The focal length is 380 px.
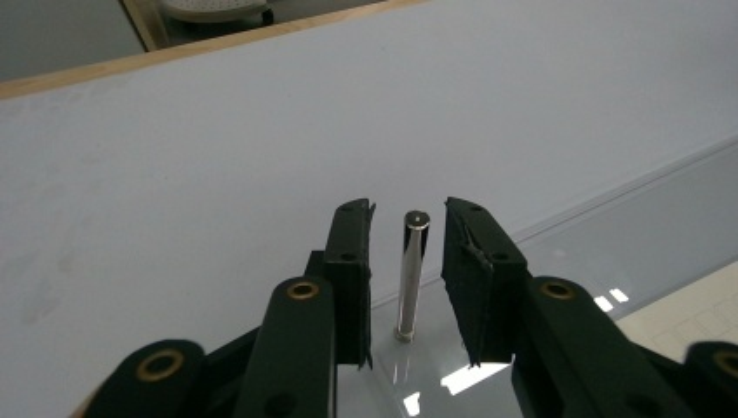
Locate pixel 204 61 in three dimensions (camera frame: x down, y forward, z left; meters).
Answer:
(-0.108, 0.275, 0.121)

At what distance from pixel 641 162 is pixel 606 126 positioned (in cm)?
3.1

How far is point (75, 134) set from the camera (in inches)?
8.86

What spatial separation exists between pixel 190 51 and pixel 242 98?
119mm

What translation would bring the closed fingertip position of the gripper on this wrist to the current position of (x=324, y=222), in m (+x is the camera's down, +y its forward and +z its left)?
(-0.001, 0.064, 0.031)

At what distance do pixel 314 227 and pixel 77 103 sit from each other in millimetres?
196

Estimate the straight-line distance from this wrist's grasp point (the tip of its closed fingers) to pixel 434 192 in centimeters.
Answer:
7.9

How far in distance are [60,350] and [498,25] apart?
336mm

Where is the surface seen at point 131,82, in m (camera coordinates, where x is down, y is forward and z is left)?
(-0.088, 0.261, 0.166)

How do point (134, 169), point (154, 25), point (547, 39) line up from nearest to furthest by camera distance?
1. point (134, 169)
2. point (547, 39)
3. point (154, 25)

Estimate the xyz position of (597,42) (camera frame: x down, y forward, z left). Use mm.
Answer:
(-123, 277, -169)

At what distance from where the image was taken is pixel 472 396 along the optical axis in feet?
0.419

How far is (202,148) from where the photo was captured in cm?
21.4

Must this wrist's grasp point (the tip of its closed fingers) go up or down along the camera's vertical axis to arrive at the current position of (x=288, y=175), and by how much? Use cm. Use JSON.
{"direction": "up", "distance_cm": 2.5}

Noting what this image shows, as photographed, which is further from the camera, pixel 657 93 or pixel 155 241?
pixel 657 93

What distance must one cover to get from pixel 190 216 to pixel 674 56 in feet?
1.081

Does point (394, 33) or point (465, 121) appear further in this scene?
point (394, 33)

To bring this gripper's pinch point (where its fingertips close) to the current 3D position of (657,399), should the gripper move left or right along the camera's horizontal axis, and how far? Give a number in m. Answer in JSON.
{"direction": "right", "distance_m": 0.027}

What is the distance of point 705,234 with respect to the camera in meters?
0.166

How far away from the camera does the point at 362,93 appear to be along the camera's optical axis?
24.4 centimetres

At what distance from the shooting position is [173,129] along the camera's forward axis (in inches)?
8.89

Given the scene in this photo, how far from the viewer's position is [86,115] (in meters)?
0.237

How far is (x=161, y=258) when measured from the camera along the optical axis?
0.548ft

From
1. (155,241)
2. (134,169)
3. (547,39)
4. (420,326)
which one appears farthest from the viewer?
(547,39)

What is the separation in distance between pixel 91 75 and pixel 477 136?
281 mm

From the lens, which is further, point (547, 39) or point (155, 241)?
point (547, 39)

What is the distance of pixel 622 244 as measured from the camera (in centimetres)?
16.5
